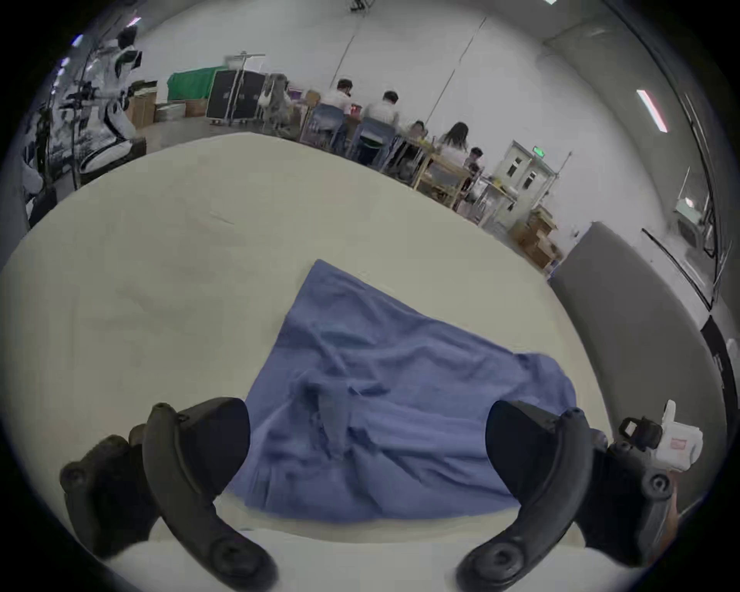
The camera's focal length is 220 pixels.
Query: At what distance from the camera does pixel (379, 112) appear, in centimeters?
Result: 208.8 centimeters.
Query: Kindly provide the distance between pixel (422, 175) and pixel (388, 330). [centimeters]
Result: 269.6 centimeters.
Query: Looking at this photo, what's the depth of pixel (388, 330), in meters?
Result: 0.314 meters.
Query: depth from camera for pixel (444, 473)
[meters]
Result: 0.197 meters.
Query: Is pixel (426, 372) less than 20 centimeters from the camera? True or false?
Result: False.
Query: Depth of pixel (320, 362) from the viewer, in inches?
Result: 9.7 inches.
